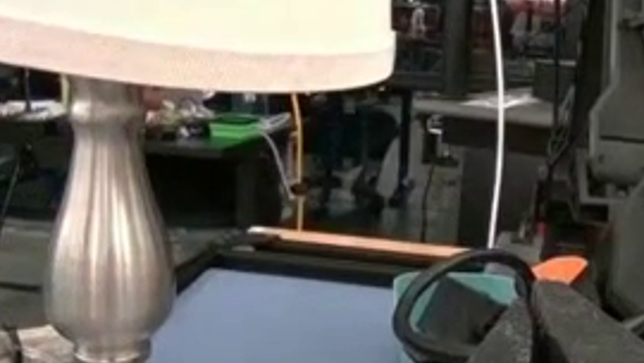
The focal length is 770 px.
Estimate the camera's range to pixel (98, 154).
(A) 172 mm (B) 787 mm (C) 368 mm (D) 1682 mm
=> C
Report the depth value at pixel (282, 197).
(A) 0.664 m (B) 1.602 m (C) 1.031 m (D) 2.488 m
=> D
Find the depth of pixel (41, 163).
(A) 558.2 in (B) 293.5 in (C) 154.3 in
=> C
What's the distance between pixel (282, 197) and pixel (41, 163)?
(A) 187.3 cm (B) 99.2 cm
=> A
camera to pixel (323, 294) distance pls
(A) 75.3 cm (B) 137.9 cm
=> A
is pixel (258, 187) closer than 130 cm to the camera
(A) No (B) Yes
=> A
